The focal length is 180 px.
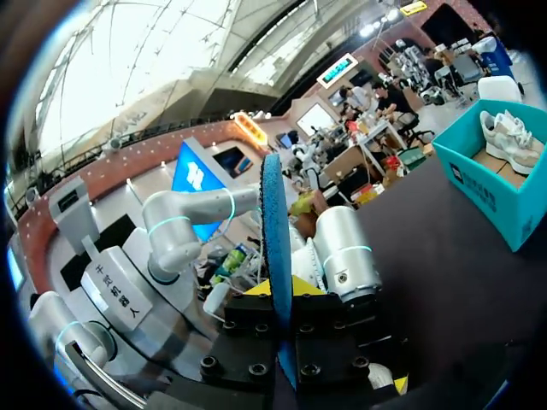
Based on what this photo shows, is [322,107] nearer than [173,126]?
No

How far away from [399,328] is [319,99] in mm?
6802

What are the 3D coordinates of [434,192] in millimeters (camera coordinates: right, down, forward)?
(473, -56, 427)

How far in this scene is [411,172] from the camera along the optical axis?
62.2cm

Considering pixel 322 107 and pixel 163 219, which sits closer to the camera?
pixel 163 219

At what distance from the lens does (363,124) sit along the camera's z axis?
214.8 centimetres

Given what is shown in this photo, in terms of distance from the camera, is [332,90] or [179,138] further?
[332,90]

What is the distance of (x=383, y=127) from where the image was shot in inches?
76.61

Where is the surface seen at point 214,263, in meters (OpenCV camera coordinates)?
(-0.872, 0.659, 2.038)

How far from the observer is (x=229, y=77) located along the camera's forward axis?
4.00 meters

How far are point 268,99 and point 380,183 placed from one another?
5.64m

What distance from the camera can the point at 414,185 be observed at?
0.55m

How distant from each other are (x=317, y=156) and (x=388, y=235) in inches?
108.14

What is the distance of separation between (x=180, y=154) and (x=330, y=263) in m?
1.41

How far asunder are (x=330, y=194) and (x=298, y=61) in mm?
5100

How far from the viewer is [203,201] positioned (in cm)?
45.9

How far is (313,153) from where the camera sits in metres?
2.77

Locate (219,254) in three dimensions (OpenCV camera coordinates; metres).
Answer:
(-0.822, 0.555, 2.081)

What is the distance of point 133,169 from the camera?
210.7cm

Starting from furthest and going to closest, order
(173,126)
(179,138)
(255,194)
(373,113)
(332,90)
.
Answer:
(332,90), (173,126), (179,138), (373,113), (255,194)

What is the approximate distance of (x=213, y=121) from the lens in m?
4.66

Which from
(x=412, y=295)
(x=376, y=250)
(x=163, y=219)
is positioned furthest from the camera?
(x=376, y=250)

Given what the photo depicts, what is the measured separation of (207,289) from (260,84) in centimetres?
608.0
